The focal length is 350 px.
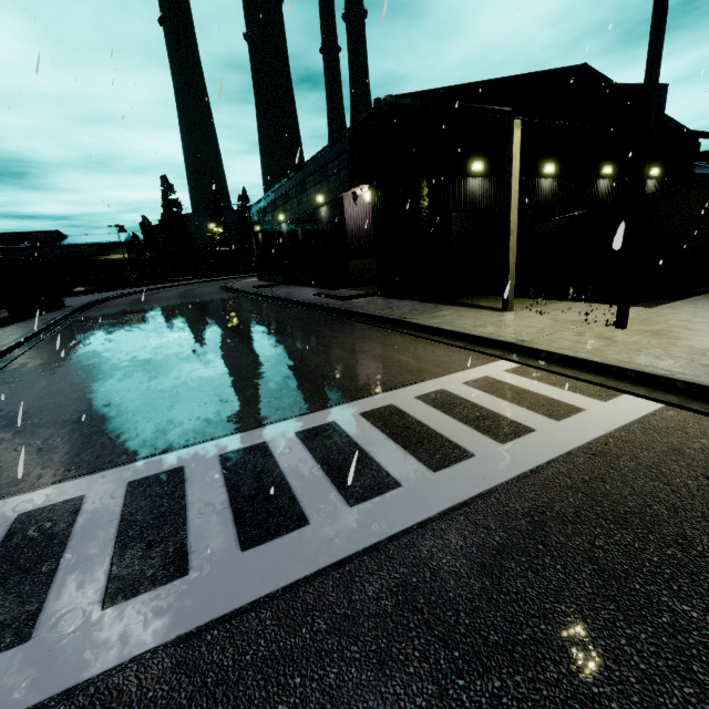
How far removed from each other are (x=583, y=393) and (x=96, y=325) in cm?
2109

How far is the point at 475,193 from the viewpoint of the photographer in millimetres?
16828

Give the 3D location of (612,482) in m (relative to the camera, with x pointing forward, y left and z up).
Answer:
(3.58, -2.60, -1.29)

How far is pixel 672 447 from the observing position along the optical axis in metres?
4.06

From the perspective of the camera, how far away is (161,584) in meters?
2.87

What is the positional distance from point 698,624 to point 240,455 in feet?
14.5

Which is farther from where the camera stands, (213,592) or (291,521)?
(291,521)

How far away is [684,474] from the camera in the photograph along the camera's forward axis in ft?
11.8

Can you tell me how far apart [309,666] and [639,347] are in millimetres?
7550

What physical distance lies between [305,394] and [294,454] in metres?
2.02

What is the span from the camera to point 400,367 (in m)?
7.59

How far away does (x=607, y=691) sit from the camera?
6.43ft

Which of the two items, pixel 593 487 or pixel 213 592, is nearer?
pixel 213 592

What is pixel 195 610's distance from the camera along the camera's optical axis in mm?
2625

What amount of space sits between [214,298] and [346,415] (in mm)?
24441

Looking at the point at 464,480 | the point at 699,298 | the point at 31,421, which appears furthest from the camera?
the point at 699,298

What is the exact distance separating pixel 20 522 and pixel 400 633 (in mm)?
4105

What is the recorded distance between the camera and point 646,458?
391cm

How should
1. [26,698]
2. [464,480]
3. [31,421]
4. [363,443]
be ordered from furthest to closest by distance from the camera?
[31,421], [363,443], [464,480], [26,698]

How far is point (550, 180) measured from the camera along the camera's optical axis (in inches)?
740

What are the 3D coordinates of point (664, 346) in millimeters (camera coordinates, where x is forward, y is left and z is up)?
(6660, -5817, 156)

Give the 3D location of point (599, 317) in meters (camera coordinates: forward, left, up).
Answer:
(9.27, -6.42, 0.97)
